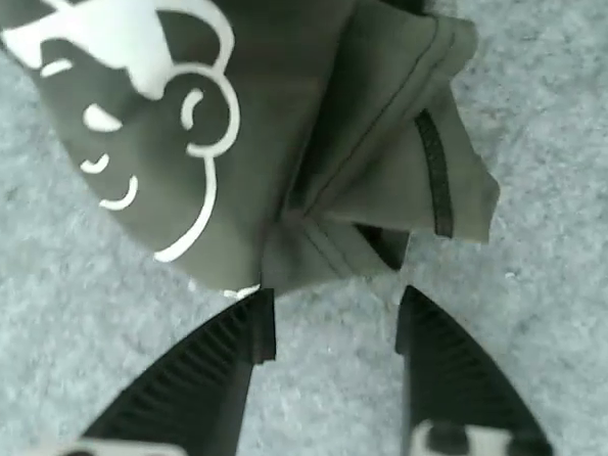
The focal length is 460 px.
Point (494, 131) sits 6.9 inches from the camera.
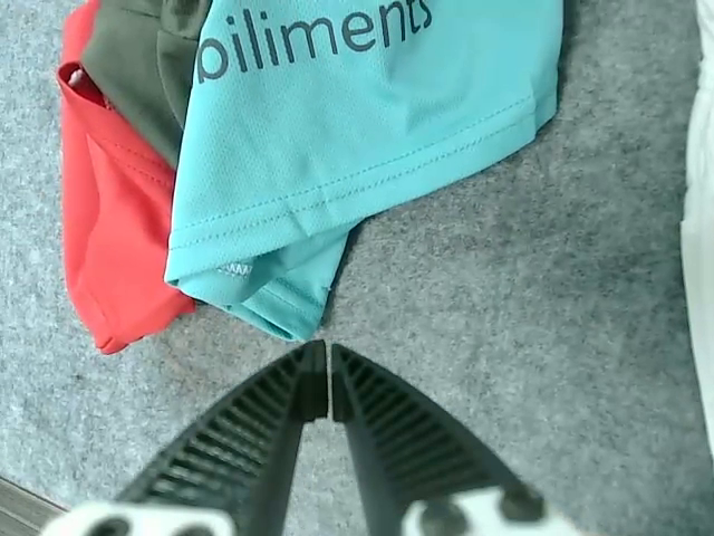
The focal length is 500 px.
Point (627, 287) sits 7.7 inches from the camera.
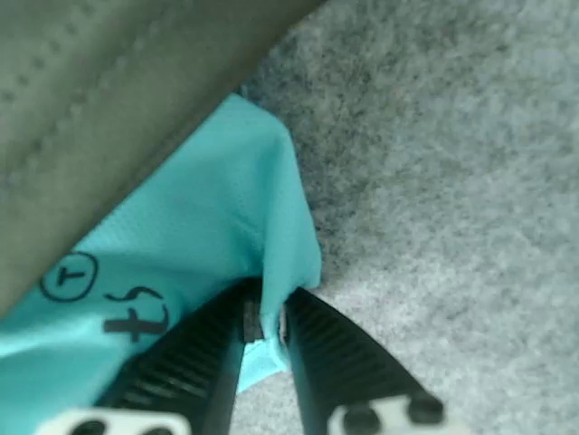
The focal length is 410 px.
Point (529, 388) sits 5.3 inches from the camera.
